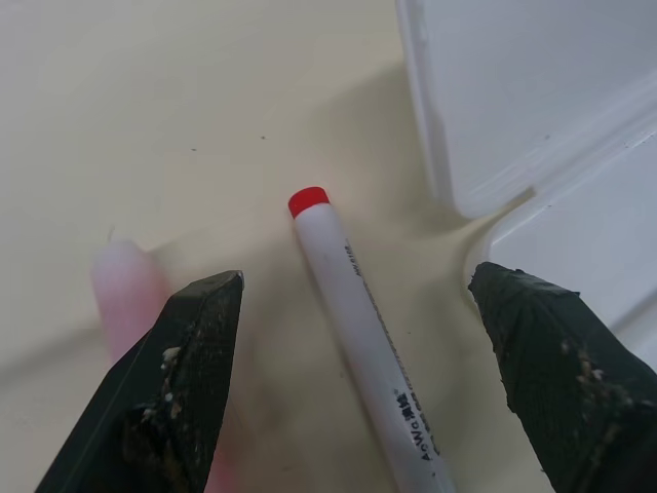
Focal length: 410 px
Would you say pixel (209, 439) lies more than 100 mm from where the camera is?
no
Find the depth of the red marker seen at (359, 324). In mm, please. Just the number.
127
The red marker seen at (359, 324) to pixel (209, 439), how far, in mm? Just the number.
62
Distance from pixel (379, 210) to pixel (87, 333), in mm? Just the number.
101
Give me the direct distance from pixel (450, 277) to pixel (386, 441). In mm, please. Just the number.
54
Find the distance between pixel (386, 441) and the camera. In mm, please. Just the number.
112
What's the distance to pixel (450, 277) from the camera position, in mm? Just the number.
132
